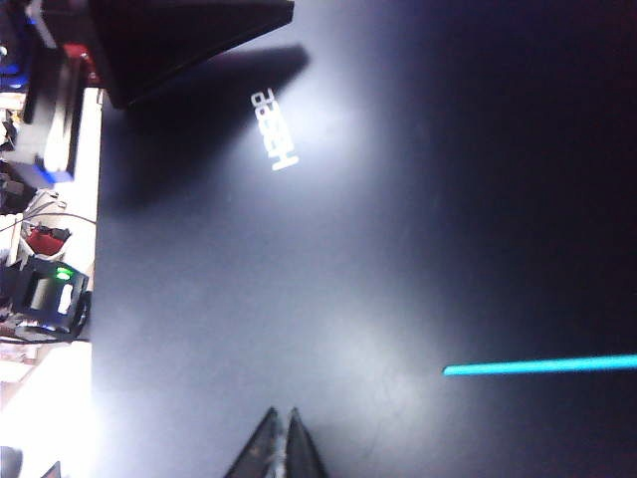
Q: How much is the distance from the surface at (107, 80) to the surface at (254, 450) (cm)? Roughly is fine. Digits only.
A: 14
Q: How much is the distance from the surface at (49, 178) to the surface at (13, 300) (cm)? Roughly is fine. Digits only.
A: 35
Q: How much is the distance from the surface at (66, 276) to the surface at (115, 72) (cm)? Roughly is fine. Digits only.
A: 37
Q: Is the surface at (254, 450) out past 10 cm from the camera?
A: nope
